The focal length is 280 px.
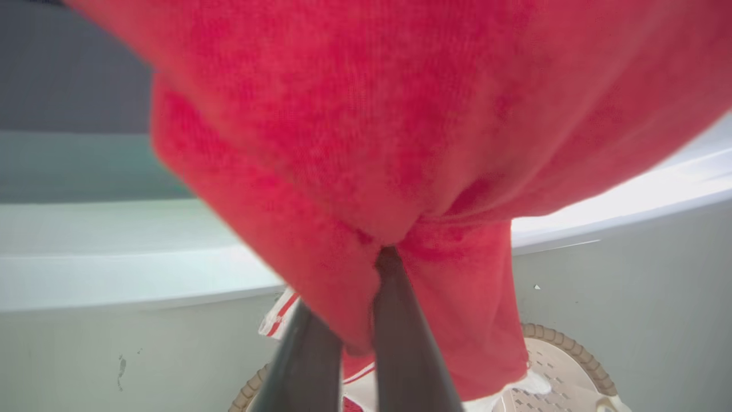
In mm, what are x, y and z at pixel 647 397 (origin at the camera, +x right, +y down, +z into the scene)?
(350, 249, 326)

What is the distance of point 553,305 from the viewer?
36.9 cm

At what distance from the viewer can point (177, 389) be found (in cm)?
34.1

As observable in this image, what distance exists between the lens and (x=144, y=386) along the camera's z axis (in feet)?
1.121

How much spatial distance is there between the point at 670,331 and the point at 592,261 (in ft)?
0.425

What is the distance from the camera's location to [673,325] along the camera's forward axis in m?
0.352

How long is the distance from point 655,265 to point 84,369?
0.798 m

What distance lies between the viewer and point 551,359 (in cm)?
22.9

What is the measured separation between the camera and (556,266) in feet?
1.269

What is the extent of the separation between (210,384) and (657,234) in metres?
0.650

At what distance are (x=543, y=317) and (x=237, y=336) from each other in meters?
0.400

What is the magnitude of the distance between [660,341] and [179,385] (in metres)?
0.624

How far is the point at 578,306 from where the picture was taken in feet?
1.205

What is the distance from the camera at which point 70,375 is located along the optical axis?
1.133ft

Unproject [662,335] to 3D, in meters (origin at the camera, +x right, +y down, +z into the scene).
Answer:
(0.391, 0.182, 0.349)

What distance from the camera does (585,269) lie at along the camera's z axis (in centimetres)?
38.4

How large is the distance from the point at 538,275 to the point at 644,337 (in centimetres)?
15.3

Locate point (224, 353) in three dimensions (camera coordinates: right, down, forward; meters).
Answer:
(-0.182, 0.199, 0.353)
